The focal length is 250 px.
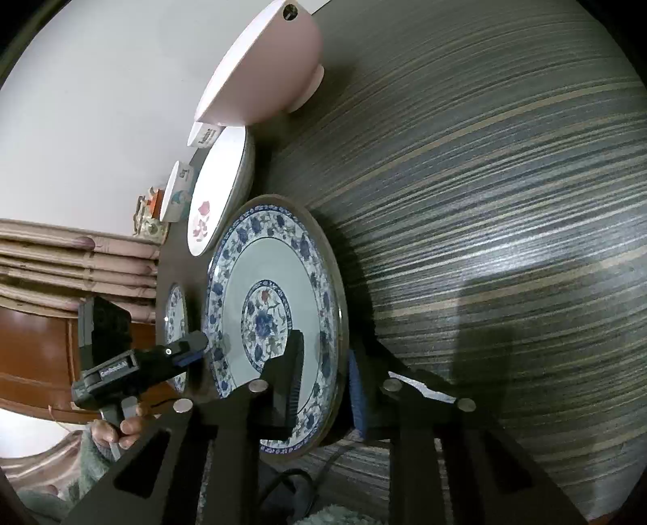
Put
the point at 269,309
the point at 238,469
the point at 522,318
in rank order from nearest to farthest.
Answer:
1. the point at 238,469
2. the point at 522,318
3. the point at 269,309

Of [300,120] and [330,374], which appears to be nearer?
[330,374]

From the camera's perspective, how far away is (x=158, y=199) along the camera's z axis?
0.544 m

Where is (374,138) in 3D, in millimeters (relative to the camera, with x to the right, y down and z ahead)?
(31, -84, 136)

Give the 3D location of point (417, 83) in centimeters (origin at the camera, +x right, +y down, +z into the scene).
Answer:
(5.8, -12.0, 11.5)

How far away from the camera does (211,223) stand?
11.82 inches

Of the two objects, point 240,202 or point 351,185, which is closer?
point 351,185

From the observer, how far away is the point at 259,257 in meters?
0.197

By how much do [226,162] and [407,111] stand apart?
0.253 metres

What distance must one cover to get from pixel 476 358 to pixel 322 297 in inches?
3.29

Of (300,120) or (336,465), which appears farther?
(300,120)

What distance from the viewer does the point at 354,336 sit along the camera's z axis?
0.114 metres

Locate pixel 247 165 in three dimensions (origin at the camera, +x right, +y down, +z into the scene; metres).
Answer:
(-0.069, -0.101, 0.206)

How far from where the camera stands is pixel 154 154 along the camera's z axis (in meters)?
0.514

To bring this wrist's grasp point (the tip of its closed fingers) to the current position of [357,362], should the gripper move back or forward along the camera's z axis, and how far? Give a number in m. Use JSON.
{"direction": "back", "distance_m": 0.037}

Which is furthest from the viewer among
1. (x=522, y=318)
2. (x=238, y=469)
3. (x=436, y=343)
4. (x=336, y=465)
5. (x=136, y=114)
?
(x=136, y=114)

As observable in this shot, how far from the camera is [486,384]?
82 mm

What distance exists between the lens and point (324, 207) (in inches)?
6.33

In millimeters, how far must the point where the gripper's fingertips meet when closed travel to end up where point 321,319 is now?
16

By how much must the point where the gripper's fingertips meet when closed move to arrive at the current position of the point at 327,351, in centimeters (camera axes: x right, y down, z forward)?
(0.1, 0.4, 0.1)

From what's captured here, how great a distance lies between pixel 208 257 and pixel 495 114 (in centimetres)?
34.0

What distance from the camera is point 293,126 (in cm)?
20.0

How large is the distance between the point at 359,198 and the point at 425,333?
8.3 centimetres

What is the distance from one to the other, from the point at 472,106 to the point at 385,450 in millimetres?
189

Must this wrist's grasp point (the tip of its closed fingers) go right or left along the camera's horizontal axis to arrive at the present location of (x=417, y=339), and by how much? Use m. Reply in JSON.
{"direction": "right", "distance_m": 0.042}

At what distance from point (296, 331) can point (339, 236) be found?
0.063 m

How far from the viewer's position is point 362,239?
137 mm
